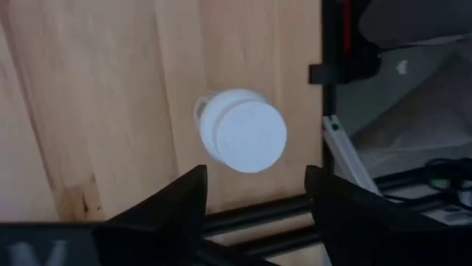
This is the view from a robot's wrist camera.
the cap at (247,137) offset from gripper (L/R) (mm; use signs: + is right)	-3
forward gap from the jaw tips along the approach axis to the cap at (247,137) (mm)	58
